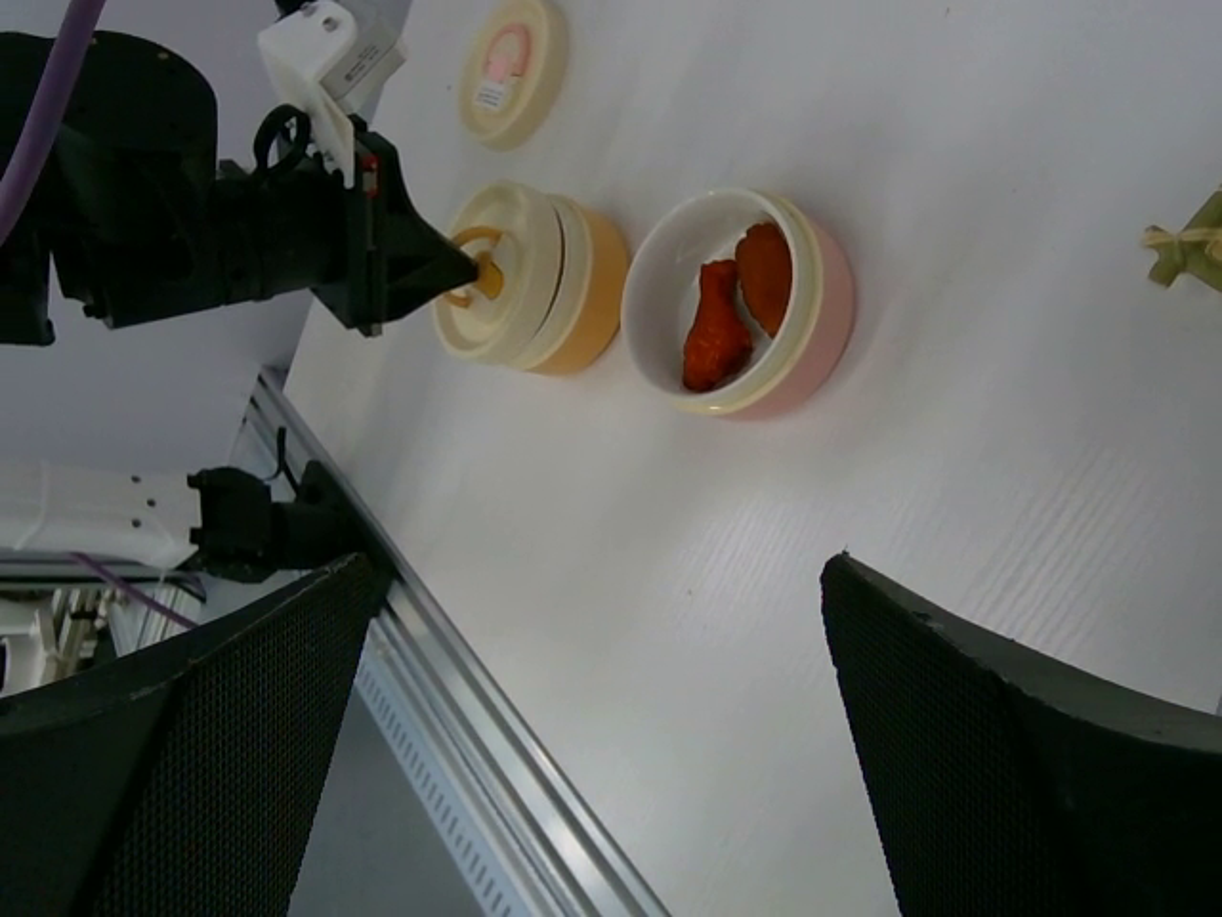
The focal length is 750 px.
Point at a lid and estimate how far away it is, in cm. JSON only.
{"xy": [506, 228], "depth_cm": 46.9}
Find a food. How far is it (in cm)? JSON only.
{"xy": [718, 339], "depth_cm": 38.2}
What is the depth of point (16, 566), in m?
0.855
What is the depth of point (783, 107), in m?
0.415
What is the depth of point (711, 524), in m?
0.422
